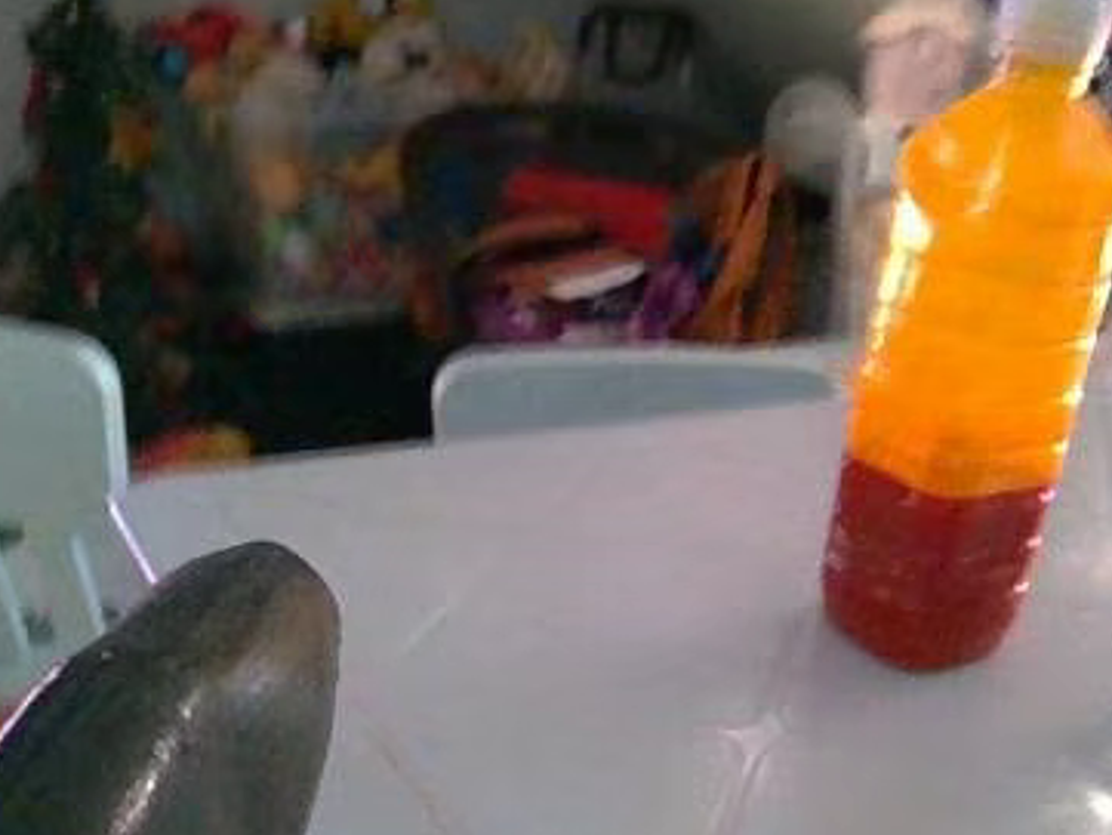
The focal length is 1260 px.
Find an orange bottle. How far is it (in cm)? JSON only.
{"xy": [981, 328], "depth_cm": 34.4}
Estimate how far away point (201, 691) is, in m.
0.076
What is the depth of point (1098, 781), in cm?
35.2
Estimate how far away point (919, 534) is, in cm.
37.0
